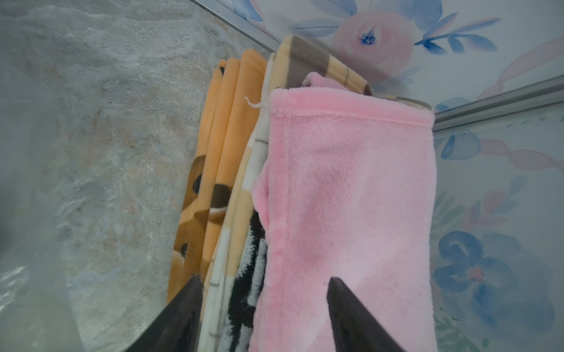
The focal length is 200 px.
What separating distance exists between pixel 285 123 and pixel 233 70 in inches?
6.37

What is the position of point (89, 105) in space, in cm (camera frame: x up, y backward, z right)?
(8.5, -25.4, -23.1)

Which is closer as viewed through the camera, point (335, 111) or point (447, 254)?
point (335, 111)

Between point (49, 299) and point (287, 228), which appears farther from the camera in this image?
point (49, 299)

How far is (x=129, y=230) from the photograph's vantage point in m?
0.263

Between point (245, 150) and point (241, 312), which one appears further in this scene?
point (245, 150)

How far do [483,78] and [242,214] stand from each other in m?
0.460

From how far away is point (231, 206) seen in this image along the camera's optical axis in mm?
244

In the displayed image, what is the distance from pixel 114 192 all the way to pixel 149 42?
20.6cm

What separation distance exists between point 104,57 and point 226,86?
0.161 metres

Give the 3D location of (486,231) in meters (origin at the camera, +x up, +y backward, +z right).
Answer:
(-0.086, -0.328, 0.362)

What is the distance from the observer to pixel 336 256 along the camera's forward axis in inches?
6.33

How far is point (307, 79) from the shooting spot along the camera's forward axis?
24.9cm

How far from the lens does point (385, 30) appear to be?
315mm

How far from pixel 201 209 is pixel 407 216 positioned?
0.237m

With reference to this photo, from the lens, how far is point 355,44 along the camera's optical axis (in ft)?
1.150

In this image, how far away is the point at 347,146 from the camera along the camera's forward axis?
185 mm

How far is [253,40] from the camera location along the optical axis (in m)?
0.360

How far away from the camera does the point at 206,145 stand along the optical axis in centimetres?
27.8

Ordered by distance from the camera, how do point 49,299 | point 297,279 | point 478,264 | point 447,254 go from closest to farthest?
point 297,279, point 49,299, point 478,264, point 447,254

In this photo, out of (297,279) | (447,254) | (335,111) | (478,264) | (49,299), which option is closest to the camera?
(297,279)

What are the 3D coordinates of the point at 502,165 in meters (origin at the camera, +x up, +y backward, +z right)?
(0.018, -0.338, 0.399)

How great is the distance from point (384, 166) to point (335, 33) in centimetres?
26.6
